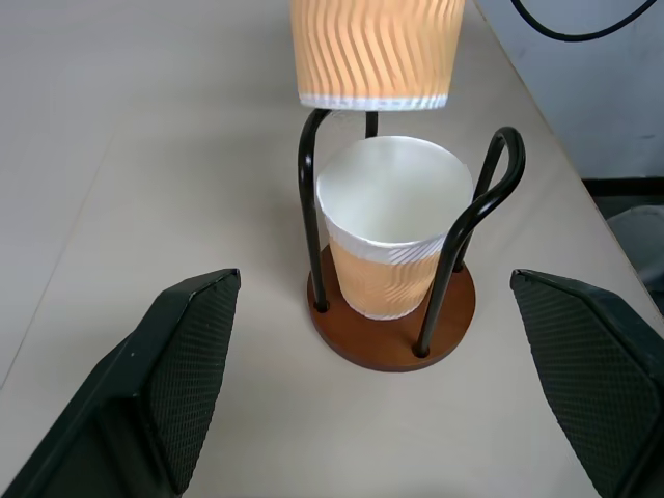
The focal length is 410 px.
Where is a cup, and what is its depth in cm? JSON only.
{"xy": [392, 194], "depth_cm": 18.7}
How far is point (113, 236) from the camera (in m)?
0.30
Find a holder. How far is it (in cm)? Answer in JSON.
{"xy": [413, 341], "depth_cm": 23.9}
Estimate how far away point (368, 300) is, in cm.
22.6
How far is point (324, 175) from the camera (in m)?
0.19
